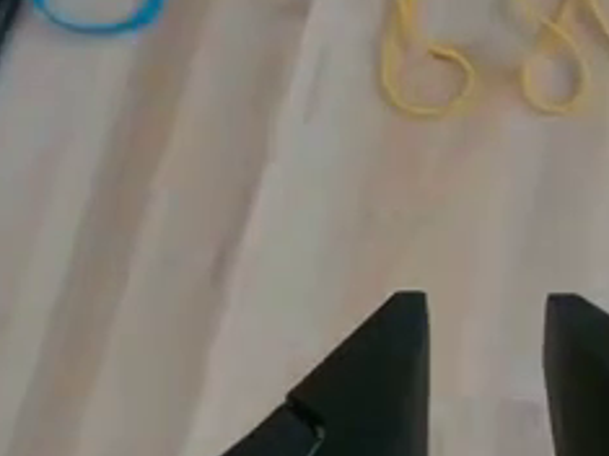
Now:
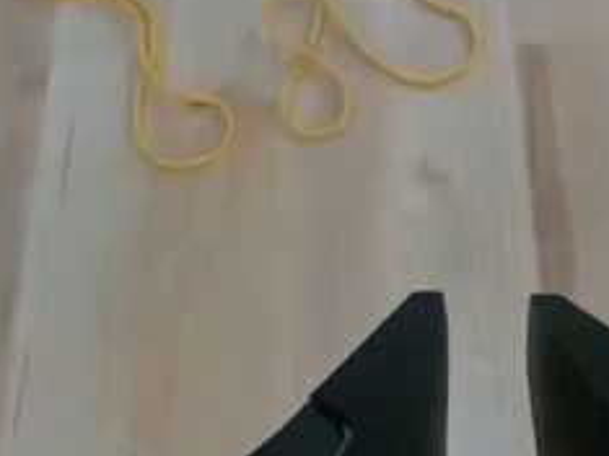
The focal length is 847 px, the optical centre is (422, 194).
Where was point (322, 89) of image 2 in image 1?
[562, 65]
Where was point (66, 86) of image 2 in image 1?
[325, 17]
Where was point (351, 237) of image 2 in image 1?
[564, 212]
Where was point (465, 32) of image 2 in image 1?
out of view
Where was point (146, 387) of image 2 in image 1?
[354, 306]
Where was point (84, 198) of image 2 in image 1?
[326, 123]
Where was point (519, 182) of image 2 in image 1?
out of view
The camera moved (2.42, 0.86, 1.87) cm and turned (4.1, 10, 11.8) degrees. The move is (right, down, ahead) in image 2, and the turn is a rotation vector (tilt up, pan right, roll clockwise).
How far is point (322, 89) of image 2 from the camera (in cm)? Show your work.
Same point in image 1: (562, 65)
Lens distortion: small
Without the rotation = (562, 65) rotated by (-4.1, -10, -11.8) degrees = (391, 117)
Disparity in x = 391 - 322 = 69 px
Pixels from centre = 391 - 422 = -31 px
Depth = (focal length * move right - pixels from centre * move ahead) / disparity = (847 * 2.42 - (-31) * 1.87) / 69 = (2049.74 - (-57.97)) / 69 = 2107.71 / 69 = 30.5 cm
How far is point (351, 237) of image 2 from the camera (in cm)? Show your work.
Same point in image 1: (564, 212)
Lens distortion: small
Without the rotation = (564, 212) rotated by (-4.1, -10, -11.8) degrees = (423, 258)
Disparity in x = 423 - 351 = 72 px
Pixels from centre = 423 - 422 = 1 px
Depth = (focal length * move right - pixels from centre * move ahead) / disparity = (847 * 2.42 - 1 * 1.87) / 72 = (2049.74 - 1.87) / 72 = 2047.87 / 72 = 28.4 cm
